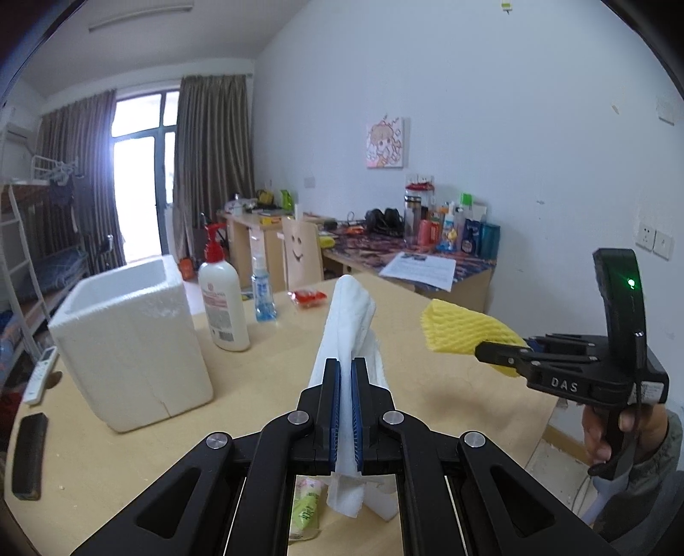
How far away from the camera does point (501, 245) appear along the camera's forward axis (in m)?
0.952

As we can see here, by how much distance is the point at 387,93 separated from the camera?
1.165 metres

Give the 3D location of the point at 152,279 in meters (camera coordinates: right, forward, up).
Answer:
(-0.290, 0.321, 0.029)

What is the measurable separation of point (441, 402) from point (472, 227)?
2.968 feet

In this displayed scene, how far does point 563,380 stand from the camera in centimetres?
11.8

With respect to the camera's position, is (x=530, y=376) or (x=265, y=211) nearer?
(x=530, y=376)

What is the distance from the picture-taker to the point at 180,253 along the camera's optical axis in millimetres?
2973

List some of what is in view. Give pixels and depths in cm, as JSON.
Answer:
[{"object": "white tissue", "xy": [349, 325], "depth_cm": 13.7}, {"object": "white foam box", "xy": [128, 338], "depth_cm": 19.8}]

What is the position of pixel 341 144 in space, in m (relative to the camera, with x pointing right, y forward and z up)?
(-0.018, 1.613, 1.069)

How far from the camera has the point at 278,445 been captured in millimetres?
65

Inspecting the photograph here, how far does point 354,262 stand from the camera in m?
0.869

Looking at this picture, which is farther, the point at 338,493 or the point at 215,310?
the point at 215,310

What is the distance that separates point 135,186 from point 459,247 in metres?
3.749

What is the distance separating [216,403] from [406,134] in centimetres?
143.0

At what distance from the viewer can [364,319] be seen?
147 mm

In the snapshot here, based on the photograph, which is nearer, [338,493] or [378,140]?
[338,493]

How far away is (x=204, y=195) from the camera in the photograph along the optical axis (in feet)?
9.564

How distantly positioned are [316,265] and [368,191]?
2.570 ft
